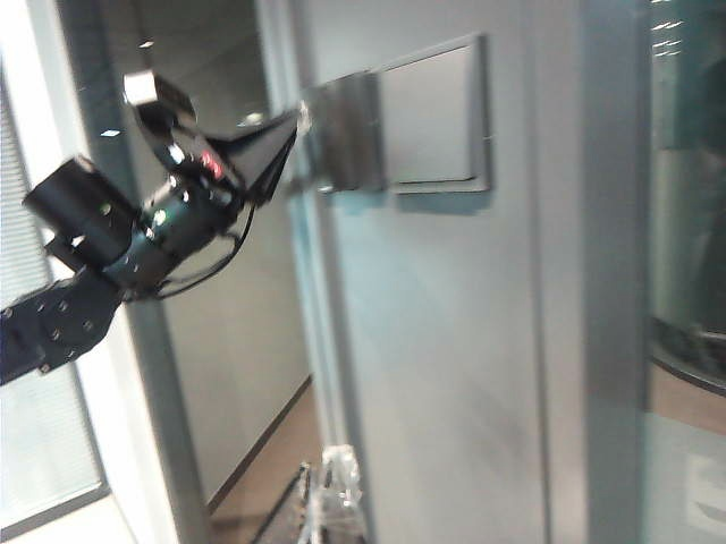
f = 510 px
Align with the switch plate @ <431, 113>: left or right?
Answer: Relative to the end effector, the switch plate @ <431, 113> falls on the right.
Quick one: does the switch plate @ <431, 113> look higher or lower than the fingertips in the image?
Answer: In the image, the switch plate @ <431, 113> appears higher than the fingertips.
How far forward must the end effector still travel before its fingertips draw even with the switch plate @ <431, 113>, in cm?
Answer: Along the gripper's pointing direction, the switch plate @ <431, 113> lies ahead of the fingertips by 25.1 cm.
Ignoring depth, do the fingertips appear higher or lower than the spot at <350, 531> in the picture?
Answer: In the picture, the fingertips appear higher than the spot at <350, 531>.
